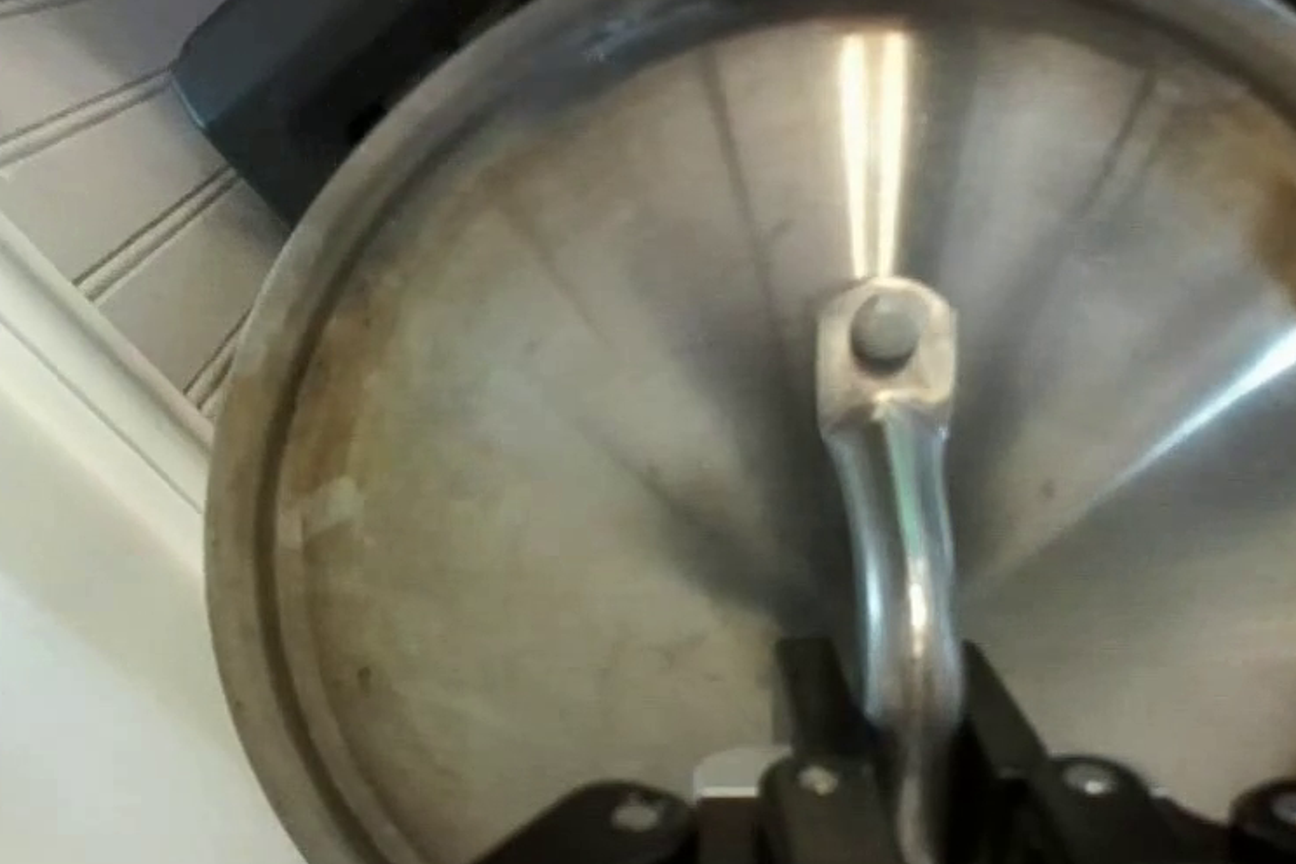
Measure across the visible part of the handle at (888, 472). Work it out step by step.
Physical size ≈ 6.2 cm
Edge pixels: (884, 275), (895, 770)
Apparent size = √((895 - 884)² + (770 - 275)²) = 495 px
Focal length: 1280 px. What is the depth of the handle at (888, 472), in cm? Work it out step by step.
Depth = focal length · physical size / apparent size = 1280 · 6.2 / 495 = 16.0 cm
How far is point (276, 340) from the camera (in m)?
0.175
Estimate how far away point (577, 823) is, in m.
0.120
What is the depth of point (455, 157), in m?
0.167
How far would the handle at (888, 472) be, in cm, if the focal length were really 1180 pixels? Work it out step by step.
Depth = focal length · physical size / apparent size = 1180 · 6.2 / 495 = 14.8 cm
